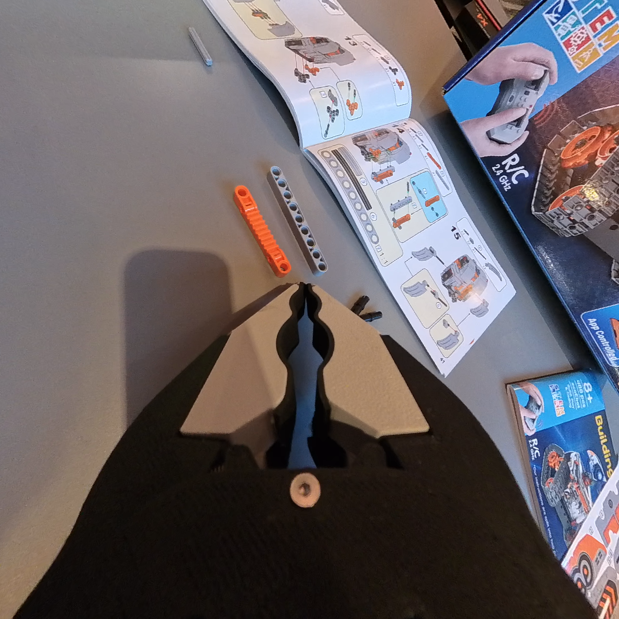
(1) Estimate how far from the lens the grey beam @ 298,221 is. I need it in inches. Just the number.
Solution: 6.4
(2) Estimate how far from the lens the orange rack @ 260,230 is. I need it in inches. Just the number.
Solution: 5.8
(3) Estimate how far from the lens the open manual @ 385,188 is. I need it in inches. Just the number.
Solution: 7.5
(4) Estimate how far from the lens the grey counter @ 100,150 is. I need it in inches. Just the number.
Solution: 5.1
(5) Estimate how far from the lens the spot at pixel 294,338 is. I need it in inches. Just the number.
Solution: 4.2
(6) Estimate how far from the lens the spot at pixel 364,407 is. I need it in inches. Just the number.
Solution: 2.8
